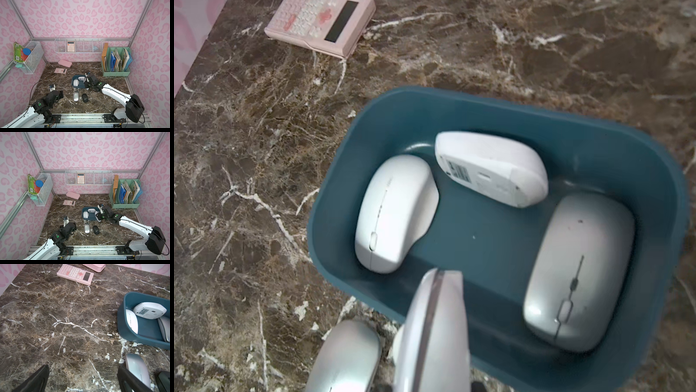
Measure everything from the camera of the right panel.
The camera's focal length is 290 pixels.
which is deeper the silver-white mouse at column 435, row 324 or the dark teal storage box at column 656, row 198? The dark teal storage box.
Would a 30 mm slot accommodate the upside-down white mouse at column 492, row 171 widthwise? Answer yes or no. No.
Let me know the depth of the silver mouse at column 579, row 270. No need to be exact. 205 mm.
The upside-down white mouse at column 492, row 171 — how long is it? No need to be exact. 92 mm.
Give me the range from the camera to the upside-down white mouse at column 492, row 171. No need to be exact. 219 mm.
